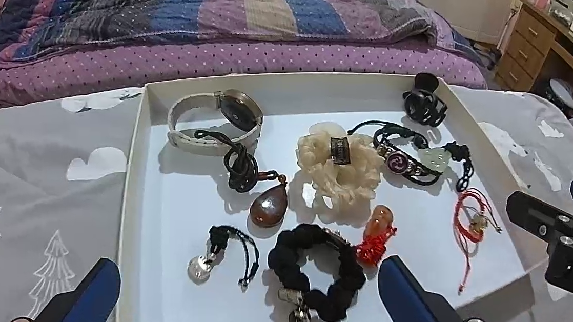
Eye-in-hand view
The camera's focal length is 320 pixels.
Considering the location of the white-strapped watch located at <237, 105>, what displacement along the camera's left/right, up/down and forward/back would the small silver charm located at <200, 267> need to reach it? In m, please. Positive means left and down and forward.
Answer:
-0.02, -0.12, 0.06
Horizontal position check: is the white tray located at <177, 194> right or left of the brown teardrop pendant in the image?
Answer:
left
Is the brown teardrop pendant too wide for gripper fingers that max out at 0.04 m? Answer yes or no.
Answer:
No
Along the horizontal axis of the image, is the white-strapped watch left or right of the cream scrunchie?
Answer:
left
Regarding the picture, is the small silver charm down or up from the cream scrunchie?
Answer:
down
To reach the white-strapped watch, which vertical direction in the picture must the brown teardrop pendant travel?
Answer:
up
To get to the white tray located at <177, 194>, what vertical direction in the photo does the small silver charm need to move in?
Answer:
up
